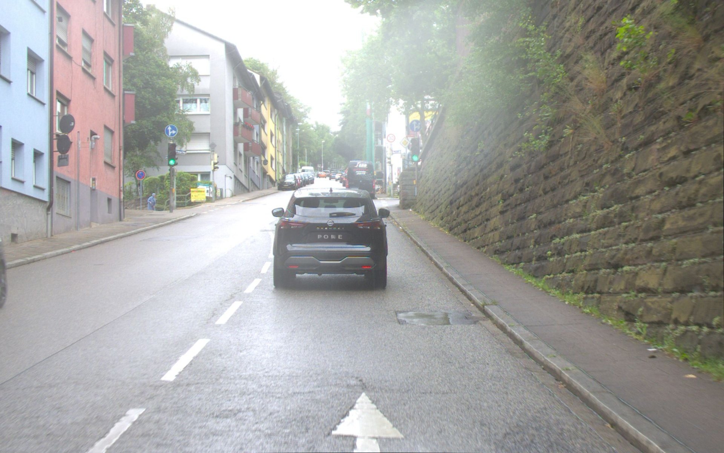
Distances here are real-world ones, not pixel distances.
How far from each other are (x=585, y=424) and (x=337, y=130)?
1123 centimetres

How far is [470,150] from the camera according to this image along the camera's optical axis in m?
39.2

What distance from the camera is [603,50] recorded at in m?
18.8

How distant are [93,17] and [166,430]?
3720 centimetres

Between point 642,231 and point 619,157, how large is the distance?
2166 millimetres

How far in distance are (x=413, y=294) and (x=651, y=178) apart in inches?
239

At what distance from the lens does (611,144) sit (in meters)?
16.5

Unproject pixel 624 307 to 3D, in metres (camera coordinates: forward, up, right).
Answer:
(14.41, -0.95, 2.95)

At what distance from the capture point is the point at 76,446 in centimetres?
800

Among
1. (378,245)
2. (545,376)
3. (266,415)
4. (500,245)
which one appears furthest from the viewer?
(500,245)

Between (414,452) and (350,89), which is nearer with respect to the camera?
(414,452)

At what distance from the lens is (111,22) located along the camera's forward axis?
1857 inches

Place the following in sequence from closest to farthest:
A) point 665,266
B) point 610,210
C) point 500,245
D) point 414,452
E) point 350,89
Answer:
point 414,452 < point 665,266 < point 610,210 < point 500,245 < point 350,89

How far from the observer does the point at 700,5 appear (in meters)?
13.5

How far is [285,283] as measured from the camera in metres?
19.8

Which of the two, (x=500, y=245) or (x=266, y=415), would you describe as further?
(x=500, y=245)

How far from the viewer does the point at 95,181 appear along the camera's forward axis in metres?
44.0

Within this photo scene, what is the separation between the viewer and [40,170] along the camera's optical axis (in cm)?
3590

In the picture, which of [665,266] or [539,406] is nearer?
[539,406]

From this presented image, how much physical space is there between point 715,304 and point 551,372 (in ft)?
5.33

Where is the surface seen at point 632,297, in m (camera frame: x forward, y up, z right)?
(14.13, -0.82, 2.99)

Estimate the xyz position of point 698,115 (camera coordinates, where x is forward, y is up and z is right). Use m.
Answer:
(12.35, 1.01, 3.24)

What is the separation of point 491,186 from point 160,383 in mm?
20733
